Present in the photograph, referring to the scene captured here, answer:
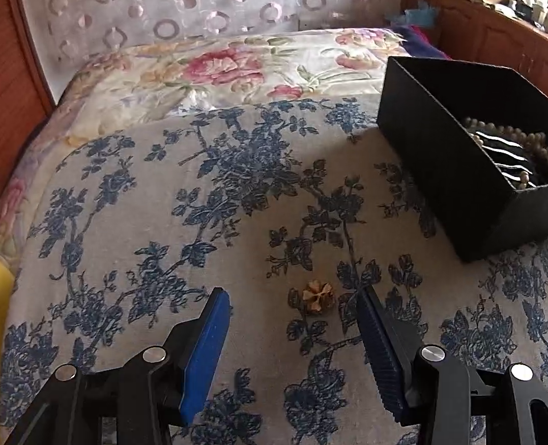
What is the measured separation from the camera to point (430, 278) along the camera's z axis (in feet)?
0.458

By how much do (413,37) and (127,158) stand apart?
4.528ft

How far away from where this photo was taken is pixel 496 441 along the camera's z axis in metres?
0.049

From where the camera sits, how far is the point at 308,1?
1621mm

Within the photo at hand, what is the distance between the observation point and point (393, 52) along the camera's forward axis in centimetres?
102.5

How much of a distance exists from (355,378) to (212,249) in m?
0.092

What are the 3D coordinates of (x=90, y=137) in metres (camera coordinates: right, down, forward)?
(-0.456, -0.205, 0.657)

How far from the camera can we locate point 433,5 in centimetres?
140.3

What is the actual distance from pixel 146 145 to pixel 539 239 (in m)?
0.281

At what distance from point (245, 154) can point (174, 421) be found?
0.165 m

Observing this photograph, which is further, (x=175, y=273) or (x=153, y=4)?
(x=153, y=4)

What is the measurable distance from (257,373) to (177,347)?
0.046 m

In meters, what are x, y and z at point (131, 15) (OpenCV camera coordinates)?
(-0.886, -1.234, 1.435)

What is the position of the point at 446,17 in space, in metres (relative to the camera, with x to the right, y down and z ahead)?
(1.000, -1.219, 1.345)

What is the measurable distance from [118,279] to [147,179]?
7.3 cm

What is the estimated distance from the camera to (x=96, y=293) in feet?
0.467

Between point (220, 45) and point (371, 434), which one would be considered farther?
point (220, 45)

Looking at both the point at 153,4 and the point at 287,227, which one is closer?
the point at 287,227

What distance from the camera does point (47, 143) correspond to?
60.0cm

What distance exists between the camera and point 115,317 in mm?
134

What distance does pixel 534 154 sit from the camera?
0.159 meters

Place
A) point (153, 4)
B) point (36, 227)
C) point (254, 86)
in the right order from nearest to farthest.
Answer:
point (36, 227)
point (254, 86)
point (153, 4)

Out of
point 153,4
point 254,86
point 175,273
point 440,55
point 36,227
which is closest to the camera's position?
point 175,273
